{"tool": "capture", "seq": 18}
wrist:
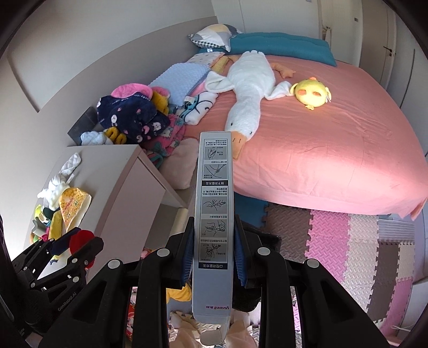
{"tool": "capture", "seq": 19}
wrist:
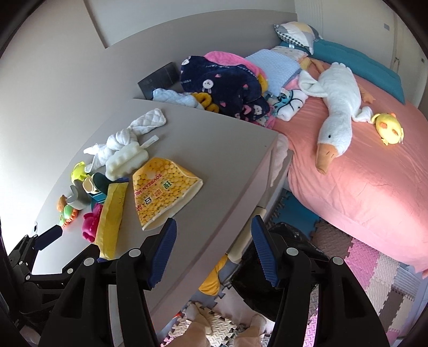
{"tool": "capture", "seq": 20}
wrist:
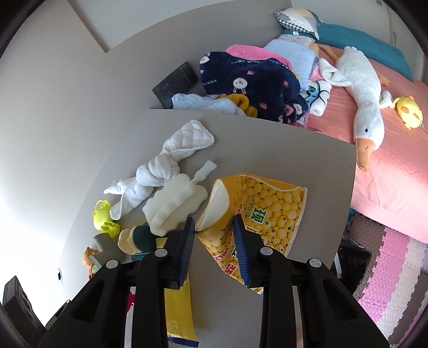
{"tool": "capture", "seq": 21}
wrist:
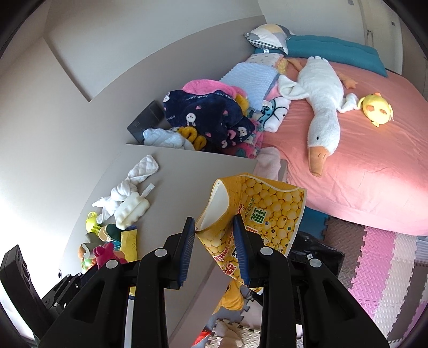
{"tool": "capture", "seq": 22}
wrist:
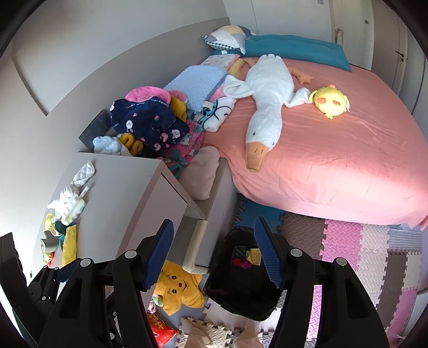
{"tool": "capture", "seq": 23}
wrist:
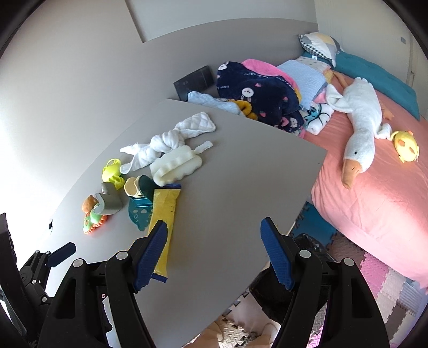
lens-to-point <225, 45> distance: 52.5 centimetres
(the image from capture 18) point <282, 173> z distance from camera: 67.6 centimetres
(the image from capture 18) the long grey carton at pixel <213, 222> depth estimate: 10.6 centimetres
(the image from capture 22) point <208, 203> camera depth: 61.0 centimetres
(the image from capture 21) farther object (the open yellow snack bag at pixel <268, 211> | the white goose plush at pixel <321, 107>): the white goose plush
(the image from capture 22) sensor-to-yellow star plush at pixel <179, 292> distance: 72.2 centimetres
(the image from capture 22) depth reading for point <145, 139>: 51.4 centimetres
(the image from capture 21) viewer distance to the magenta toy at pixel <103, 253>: 15.1 centimetres
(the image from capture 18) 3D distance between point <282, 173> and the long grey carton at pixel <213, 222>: 64.7 centimetres
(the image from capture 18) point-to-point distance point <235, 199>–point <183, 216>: 52.2 centimetres
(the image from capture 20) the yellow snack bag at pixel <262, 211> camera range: 13.4 centimetres
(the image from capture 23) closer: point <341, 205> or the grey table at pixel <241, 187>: the grey table at pixel <241, 187>
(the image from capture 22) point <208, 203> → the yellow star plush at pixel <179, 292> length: 55.2 centimetres
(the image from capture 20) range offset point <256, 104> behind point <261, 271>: 31.7 centimetres
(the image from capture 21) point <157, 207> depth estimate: 31.4 centimetres
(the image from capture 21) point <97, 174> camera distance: 47.5 centimetres
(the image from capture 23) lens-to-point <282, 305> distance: 59.5 centimetres
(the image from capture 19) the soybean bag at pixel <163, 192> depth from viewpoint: 22.1 centimetres
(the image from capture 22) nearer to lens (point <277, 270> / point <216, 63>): point <277, 270>
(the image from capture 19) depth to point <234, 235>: 31.8 centimetres
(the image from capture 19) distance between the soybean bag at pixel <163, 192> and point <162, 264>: 14.7 centimetres
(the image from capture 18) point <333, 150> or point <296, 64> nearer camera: point <333, 150>
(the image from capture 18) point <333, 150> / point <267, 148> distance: 29.8 centimetres
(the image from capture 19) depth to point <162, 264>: 8.3 centimetres
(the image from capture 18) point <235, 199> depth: 103.2 centimetres
